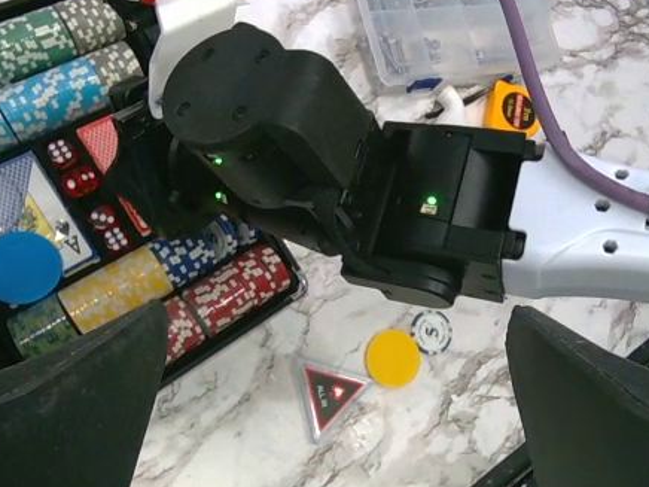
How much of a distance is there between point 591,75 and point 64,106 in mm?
540

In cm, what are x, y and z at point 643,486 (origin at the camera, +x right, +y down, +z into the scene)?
(4.2, 3.2, 7.4)

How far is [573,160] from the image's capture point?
0.803 feet

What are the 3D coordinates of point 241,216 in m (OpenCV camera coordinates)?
(-0.045, -0.015, 0.321)

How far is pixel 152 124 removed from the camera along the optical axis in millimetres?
320

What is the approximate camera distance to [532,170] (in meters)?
0.25

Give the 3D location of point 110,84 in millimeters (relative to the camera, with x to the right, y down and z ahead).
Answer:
(-156, -117, 436)

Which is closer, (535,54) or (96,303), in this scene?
(96,303)

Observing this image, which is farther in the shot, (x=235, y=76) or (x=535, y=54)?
(x=535, y=54)

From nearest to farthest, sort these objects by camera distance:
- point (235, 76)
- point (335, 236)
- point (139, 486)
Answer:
point (235, 76), point (335, 236), point (139, 486)

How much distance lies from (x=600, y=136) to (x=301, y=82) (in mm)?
513

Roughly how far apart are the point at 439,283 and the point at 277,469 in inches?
10.59

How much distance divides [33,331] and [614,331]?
0.53 metres

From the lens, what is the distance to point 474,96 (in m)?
0.58

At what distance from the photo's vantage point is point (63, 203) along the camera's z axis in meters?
0.43

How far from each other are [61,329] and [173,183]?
138mm

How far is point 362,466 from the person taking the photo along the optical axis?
48.0cm

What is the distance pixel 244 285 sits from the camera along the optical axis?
0.43 metres

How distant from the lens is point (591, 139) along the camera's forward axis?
0.62m

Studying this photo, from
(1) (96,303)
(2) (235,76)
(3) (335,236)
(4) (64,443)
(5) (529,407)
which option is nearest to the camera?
(4) (64,443)

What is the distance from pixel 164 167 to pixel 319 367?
0.735ft

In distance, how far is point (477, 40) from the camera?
54.4 centimetres

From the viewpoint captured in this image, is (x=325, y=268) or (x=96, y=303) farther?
(x=325, y=268)
